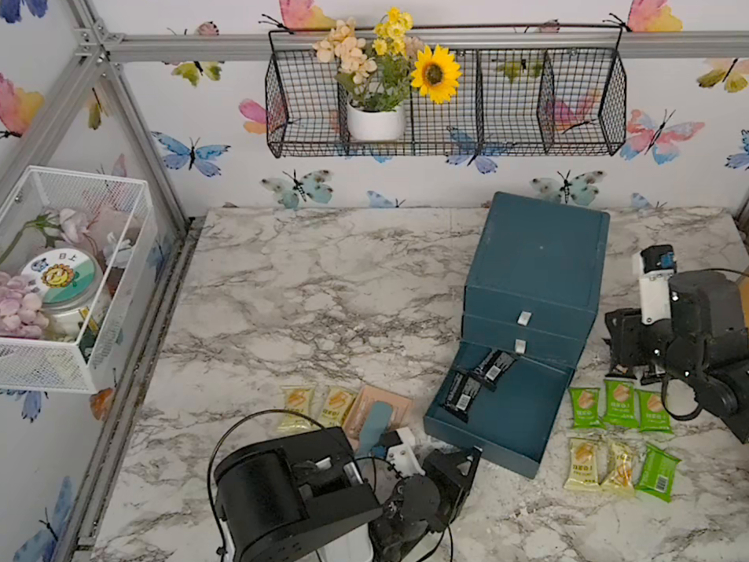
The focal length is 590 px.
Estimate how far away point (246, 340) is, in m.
1.050
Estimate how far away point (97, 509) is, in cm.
88.6
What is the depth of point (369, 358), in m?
1.025
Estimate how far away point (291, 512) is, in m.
0.493
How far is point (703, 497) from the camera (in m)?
0.873
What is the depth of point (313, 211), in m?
1.237
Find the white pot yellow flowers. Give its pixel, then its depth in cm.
(383, 64), 86.9 cm
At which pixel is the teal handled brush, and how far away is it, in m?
(377, 423), 0.934 m
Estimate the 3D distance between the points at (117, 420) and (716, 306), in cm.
94.2
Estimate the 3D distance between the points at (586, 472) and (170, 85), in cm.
93.2
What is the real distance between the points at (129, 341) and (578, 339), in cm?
81.0
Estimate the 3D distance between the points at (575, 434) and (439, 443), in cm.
21.5
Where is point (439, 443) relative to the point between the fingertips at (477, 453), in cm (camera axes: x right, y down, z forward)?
-5.6, -0.3, 3.8
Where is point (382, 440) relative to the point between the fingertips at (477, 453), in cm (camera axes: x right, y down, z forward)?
-14.0, -2.5, -2.4
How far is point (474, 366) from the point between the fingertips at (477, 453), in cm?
15.0
